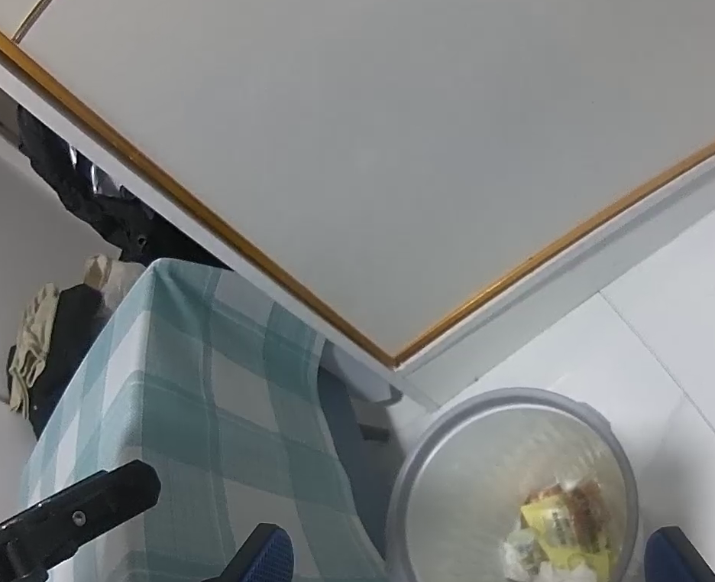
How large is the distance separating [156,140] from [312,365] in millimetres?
317

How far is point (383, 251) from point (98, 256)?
5.488ft

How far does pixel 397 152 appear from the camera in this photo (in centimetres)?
40.8

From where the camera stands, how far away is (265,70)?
335 millimetres

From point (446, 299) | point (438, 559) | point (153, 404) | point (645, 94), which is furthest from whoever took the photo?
point (446, 299)

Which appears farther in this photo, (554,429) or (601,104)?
(601,104)

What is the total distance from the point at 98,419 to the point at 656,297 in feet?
2.13

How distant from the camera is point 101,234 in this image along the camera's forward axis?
0.56 meters

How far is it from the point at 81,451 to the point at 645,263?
709 millimetres

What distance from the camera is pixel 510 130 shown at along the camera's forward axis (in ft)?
1.35

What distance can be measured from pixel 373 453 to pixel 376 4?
1.843 ft

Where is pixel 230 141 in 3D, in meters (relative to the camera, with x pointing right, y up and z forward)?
(-0.107, 0.124, 0.365)

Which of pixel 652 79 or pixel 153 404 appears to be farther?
pixel 652 79

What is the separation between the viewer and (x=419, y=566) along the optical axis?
332 millimetres

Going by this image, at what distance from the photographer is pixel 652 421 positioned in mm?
450

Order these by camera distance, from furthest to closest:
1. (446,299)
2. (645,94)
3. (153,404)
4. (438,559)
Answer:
(446,299) → (645,94) → (438,559) → (153,404)

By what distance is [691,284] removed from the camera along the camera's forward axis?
0.50 metres

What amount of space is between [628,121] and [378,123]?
10.46 inches

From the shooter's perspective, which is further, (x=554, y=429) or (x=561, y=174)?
(x=561, y=174)

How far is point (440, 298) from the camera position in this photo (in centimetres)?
53.0

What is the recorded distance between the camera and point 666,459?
1.366 ft

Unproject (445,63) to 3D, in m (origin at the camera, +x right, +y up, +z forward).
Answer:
(0.061, 0.194, 0.361)

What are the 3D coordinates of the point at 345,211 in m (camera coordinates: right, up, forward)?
(-0.013, 0.074, 0.434)
